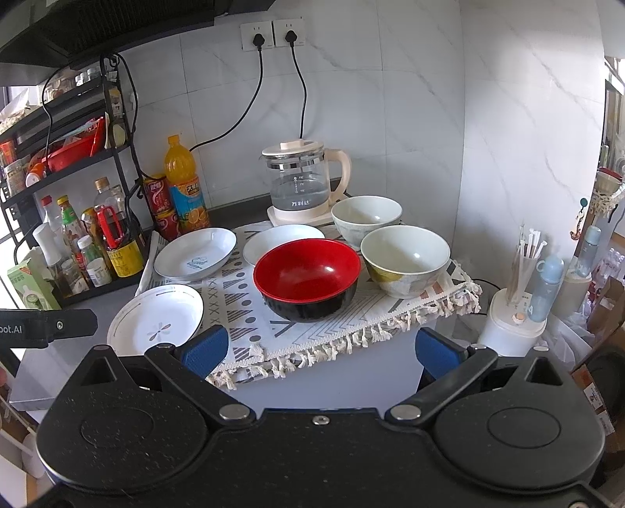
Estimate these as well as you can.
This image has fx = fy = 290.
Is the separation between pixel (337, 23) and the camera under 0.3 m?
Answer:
no
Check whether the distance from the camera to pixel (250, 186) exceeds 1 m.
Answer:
no
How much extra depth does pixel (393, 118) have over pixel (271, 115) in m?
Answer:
0.141 m
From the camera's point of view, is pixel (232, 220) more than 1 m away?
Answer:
no
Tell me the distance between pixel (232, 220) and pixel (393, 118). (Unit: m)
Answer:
0.622 m
